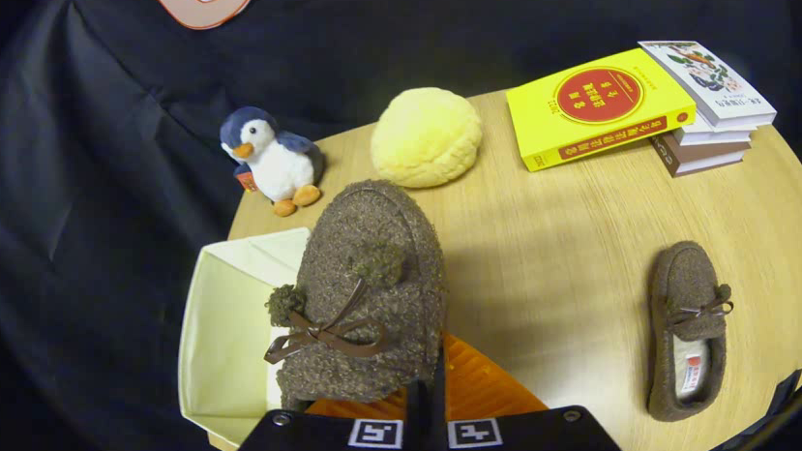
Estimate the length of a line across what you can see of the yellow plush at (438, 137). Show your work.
Real span ≈ 15.4 cm
Opposite edges: (371, 137), (481, 137)
Span in pixels = 481 − 371 = 110 px
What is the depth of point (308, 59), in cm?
59.0
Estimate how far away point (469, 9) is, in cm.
46.2
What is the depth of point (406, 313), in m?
0.115
